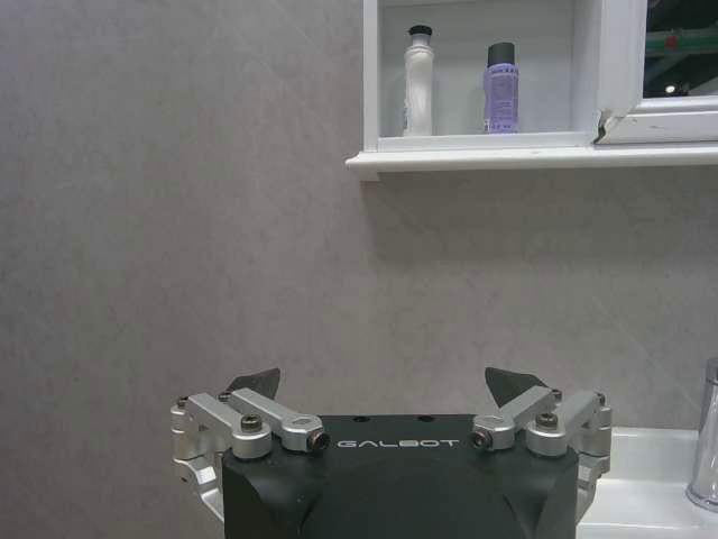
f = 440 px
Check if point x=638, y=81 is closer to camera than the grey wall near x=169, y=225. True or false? true
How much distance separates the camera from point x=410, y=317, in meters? 0.666 meters
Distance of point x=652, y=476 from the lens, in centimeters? 61.3 centimeters
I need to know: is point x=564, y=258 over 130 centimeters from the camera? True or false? false
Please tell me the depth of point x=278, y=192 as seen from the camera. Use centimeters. 67.4 centimeters
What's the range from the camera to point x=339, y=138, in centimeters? 65.5 centimeters
